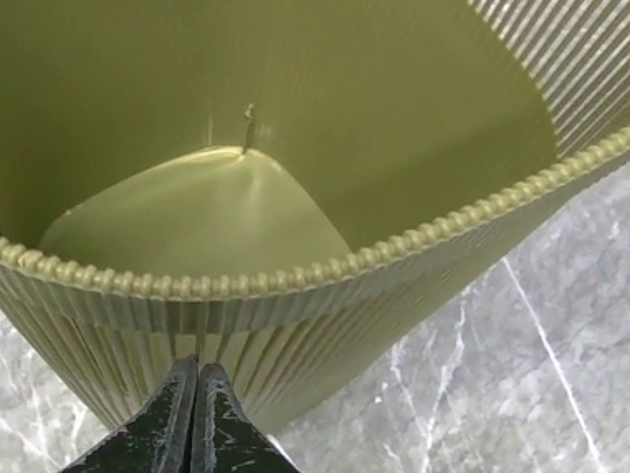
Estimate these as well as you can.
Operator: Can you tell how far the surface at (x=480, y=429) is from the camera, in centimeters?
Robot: That's 41.1 centimeters.
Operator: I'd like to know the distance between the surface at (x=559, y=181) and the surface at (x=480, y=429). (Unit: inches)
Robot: Best guess: 12.7 inches.
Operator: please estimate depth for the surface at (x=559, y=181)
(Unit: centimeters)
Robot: Roughly 12.2 centimeters from the viewpoint.
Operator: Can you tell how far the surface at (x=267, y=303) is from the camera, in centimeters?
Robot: It's 10.7 centimeters away.
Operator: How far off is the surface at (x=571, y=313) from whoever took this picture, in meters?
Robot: The surface at (x=571, y=313) sits about 0.466 meters away.
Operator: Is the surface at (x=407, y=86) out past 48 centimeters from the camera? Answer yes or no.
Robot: no
